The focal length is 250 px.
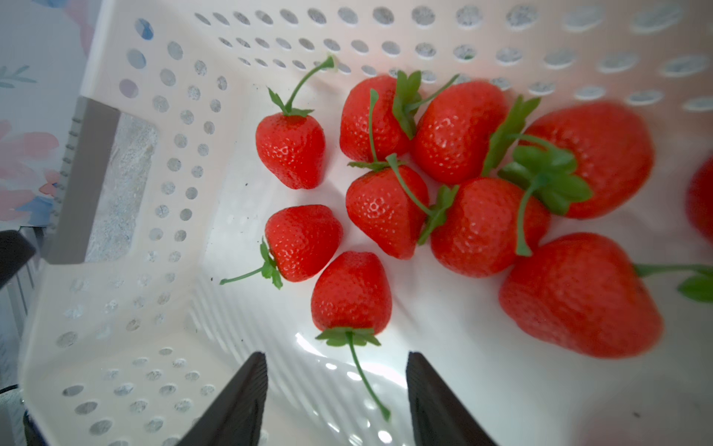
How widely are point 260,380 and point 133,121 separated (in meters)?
0.144

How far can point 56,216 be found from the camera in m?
0.124

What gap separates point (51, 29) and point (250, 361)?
1.162ft

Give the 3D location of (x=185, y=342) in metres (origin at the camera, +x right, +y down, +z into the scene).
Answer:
(-0.114, 0.082, 0.184)

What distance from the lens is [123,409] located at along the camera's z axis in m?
0.130

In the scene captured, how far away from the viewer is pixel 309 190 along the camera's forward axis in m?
0.165

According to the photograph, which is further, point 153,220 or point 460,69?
point 153,220

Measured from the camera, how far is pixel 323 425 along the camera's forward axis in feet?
0.492

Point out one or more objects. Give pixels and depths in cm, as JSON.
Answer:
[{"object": "strawberries", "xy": [385, 208], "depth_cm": 11.0}, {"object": "white basket", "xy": [115, 309], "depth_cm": 15.4}]

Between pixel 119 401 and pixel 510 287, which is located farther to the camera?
pixel 119 401

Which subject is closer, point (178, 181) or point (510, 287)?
point (510, 287)

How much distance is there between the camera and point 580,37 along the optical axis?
0.078m

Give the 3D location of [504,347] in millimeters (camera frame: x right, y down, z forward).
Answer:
(78, 55, 118)

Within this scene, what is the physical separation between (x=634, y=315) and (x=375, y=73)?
0.445 ft

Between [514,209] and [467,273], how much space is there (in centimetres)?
2.9

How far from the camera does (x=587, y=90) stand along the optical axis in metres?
0.094

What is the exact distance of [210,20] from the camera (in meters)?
0.139

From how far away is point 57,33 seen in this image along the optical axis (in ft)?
0.780
